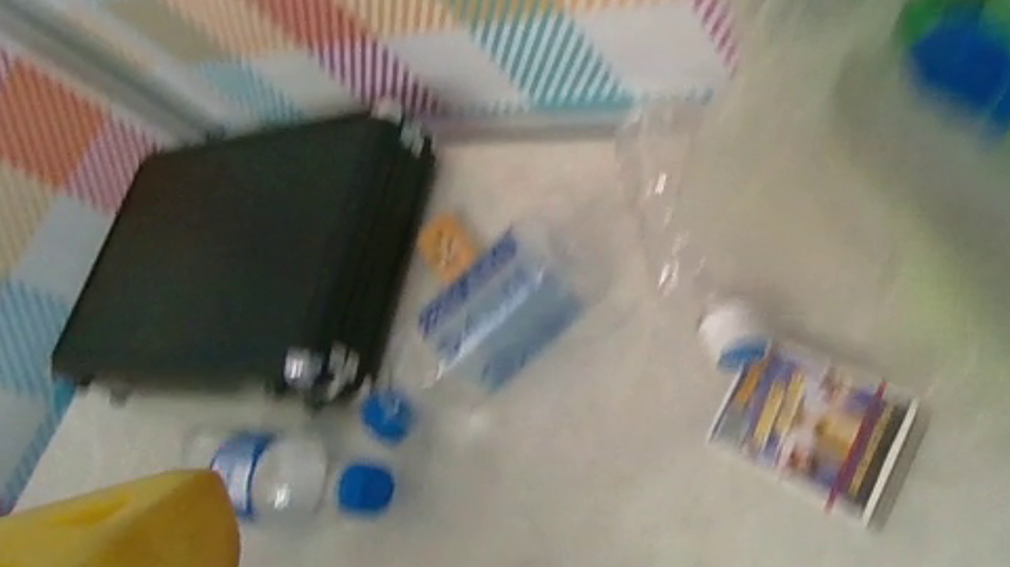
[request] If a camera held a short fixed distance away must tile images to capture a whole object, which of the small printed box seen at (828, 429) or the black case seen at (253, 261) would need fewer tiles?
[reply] the small printed box
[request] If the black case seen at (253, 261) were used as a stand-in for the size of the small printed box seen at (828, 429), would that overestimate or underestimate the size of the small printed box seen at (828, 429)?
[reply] overestimate
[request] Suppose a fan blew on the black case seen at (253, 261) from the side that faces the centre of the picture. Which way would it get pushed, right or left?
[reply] left
